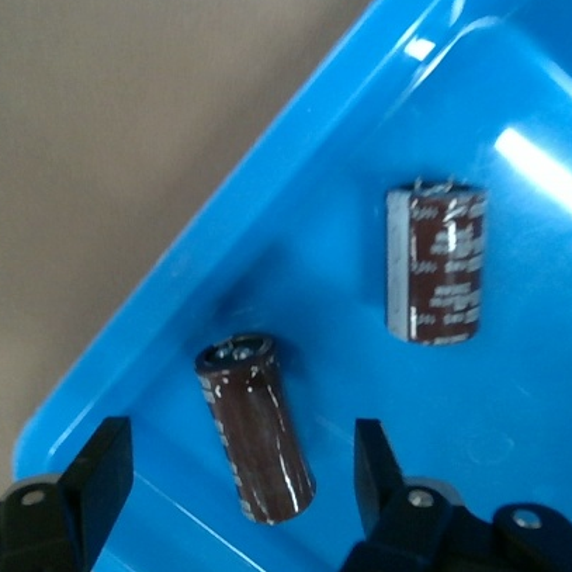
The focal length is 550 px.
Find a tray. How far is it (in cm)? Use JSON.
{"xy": [534, 62], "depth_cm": 16.5}
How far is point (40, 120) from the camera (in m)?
0.191
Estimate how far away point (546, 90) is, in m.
0.167
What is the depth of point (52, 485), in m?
0.116
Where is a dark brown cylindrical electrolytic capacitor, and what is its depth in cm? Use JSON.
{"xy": [238, 368], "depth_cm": 17.7}
